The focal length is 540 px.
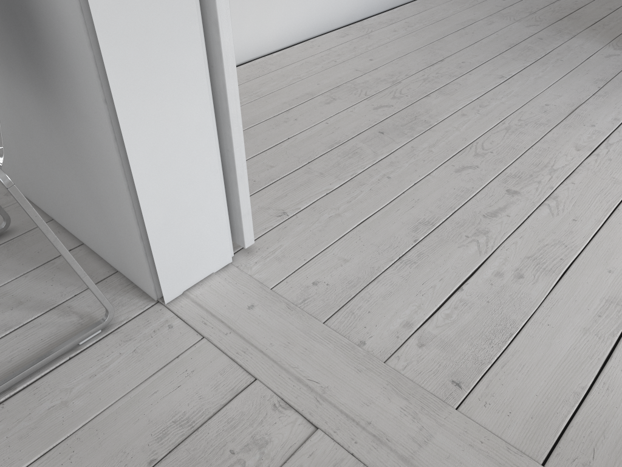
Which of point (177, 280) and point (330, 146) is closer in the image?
point (177, 280)

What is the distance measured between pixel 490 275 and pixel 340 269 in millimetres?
377

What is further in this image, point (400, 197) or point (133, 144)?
point (400, 197)

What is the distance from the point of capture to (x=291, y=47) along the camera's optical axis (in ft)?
9.04

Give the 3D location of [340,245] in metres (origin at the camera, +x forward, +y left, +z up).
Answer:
(1.46, -0.08, -0.04)

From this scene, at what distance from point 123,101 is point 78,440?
0.64 metres

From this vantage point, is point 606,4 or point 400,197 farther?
point 606,4

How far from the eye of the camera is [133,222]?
117 centimetres

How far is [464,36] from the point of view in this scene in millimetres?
2856

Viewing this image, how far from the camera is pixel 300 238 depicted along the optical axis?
4.89 ft

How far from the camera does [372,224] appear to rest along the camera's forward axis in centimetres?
154

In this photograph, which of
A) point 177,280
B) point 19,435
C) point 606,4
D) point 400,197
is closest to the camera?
point 19,435

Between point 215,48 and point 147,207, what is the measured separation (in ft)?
1.18

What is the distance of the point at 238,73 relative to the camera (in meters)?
2.48

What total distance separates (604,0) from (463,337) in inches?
122

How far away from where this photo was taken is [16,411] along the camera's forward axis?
3.49 ft

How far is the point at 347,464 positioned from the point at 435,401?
22 centimetres

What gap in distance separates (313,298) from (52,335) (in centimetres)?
60

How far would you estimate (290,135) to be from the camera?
1.98 meters

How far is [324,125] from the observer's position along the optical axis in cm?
204

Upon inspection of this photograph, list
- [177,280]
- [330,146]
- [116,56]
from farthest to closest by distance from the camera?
[330,146] > [177,280] > [116,56]

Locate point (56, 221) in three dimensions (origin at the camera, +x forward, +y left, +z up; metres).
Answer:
(1.58, 0.74, 0.03)

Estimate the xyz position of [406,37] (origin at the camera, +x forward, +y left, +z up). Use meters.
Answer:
(2.86, -0.51, 1.03)
